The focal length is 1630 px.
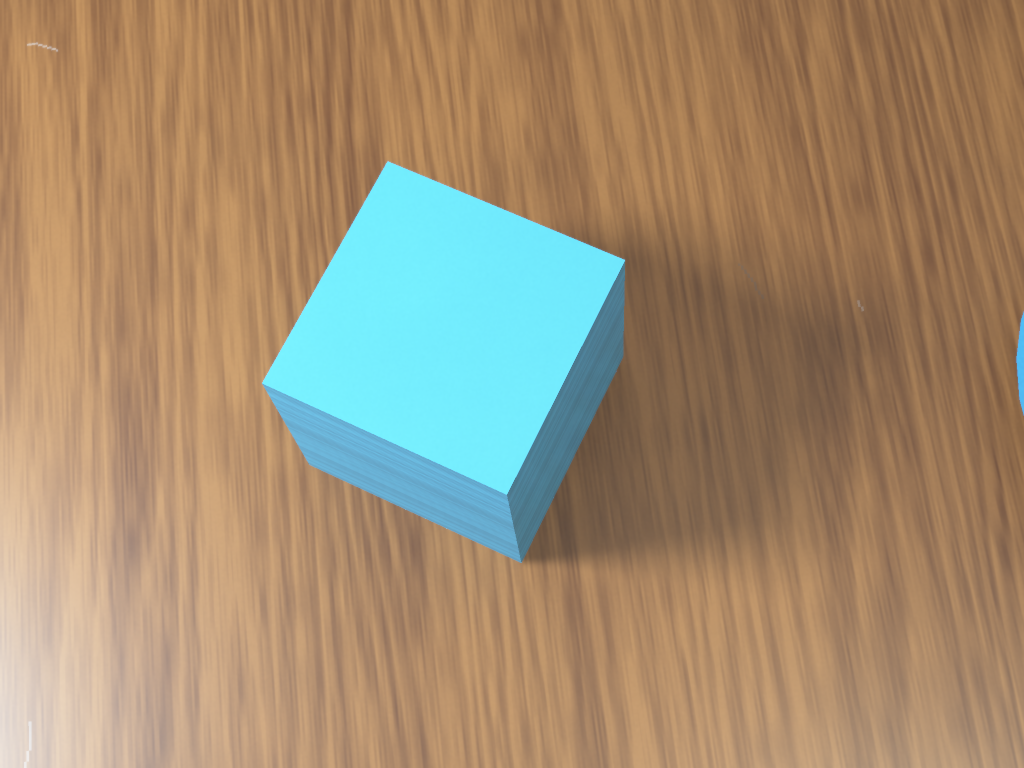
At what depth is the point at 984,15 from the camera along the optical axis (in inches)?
14.68

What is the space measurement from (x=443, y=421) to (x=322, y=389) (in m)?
0.023

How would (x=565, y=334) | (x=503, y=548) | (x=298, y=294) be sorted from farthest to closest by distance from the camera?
(x=298, y=294), (x=503, y=548), (x=565, y=334)

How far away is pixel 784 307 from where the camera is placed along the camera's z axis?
0.351m

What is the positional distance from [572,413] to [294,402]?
0.055 m

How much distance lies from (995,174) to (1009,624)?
3.96 inches

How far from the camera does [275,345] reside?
1.163 ft

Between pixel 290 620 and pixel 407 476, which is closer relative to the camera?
pixel 407 476

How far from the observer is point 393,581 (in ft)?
1.099

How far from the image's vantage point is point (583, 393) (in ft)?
1.050

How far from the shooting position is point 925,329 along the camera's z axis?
1.139 ft

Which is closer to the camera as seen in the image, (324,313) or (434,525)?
(324,313)

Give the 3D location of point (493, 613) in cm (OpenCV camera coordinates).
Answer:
(-0.4, 4.7, 33.1)

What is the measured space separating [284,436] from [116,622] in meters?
0.052

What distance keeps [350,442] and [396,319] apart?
26mm

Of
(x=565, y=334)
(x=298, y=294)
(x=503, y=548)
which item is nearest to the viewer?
(x=565, y=334)

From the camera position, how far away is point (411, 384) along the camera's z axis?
296 mm

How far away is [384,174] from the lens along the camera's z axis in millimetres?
311

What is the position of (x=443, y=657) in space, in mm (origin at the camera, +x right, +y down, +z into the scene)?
(-14, 55, 329)

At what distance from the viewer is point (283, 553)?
338 millimetres

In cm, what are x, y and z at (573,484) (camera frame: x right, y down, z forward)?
(1.3, 2.1, 34.0)

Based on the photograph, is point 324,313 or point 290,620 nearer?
point 324,313

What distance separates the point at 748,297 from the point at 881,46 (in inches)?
2.75
